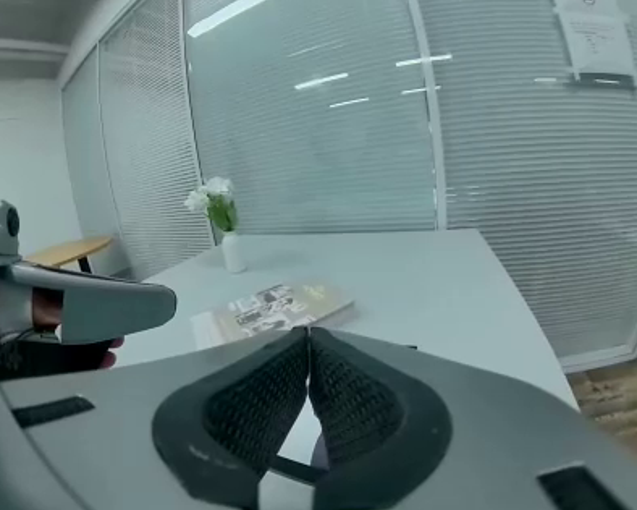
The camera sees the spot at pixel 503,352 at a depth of 294 mm.
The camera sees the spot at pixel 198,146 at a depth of 1054 mm.
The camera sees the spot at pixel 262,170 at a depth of 980 mm.
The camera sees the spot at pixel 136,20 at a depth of 890 mm.
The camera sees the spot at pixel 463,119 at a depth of 657 mm.
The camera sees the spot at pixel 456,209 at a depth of 776 mm.
